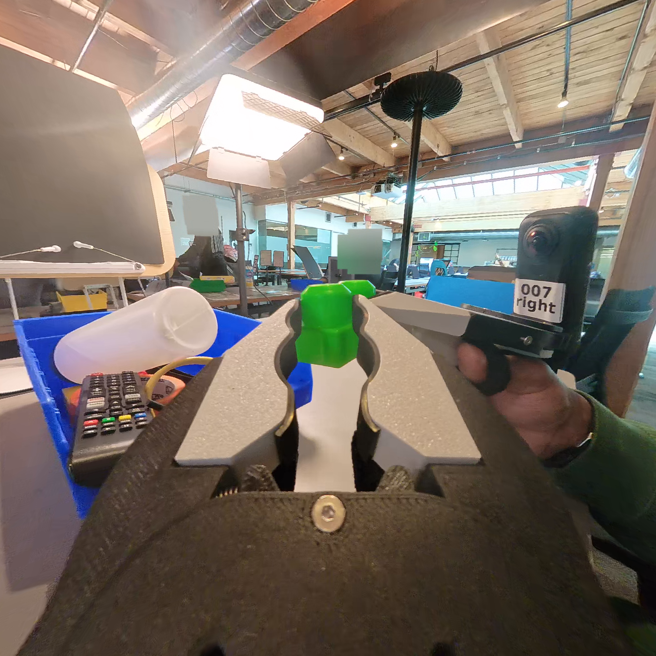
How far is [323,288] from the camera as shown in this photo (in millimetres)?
137

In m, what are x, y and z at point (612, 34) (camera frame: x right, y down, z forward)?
(2.924, -3.015, 2.826)

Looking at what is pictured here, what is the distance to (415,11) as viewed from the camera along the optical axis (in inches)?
69.04

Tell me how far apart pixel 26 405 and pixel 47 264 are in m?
0.237

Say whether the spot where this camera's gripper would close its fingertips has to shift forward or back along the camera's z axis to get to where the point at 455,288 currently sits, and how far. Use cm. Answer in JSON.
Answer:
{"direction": "forward", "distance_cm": 72.0}

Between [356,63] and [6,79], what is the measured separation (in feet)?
7.702

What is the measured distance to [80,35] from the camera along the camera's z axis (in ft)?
9.550

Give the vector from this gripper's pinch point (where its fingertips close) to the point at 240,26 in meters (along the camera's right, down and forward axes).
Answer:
(-0.629, -2.160, 1.831)

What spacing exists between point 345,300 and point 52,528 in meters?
0.252

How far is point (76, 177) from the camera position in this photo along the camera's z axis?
1.587 feet

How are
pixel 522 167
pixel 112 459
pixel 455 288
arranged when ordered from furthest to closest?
1. pixel 522 167
2. pixel 455 288
3. pixel 112 459

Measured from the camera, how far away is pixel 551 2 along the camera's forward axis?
250.2cm

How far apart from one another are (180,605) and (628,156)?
268.96 inches

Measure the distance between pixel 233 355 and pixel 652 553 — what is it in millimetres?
325

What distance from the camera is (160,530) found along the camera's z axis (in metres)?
0.051

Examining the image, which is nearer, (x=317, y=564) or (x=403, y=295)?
(x=317, y=564)

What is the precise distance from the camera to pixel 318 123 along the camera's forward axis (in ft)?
1.838

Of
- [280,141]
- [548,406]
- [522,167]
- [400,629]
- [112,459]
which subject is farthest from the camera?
[522,167]

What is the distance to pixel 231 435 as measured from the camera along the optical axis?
68mm

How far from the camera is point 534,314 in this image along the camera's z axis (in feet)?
0.718

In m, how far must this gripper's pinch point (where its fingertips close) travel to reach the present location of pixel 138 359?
0.236

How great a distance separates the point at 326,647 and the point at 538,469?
0.054 m

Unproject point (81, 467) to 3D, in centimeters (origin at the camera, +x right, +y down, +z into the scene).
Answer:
(-13.4, 7.6, 14.9)

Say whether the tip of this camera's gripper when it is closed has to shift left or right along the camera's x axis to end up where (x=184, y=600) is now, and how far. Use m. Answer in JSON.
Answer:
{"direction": "left", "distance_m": 0.021}

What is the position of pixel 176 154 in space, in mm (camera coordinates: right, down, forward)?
(-2225, -2551, 4041)

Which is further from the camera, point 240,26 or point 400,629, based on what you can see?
point 240,26
